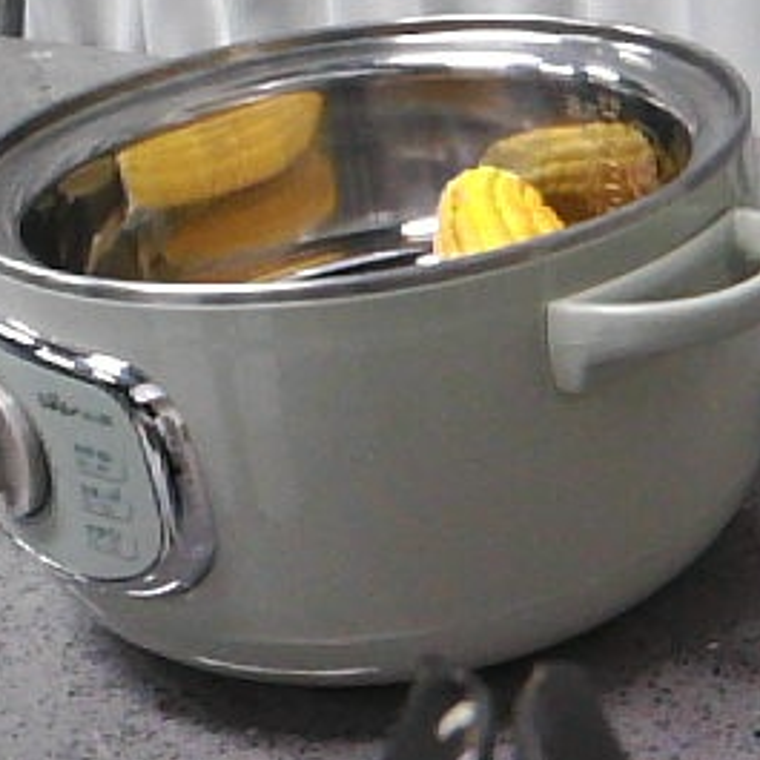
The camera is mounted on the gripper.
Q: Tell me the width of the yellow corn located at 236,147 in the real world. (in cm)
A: ~2.6 centimetres
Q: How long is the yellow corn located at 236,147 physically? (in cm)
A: ~7.7 centimetres
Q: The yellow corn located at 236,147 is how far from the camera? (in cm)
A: ~50.8 centimetres
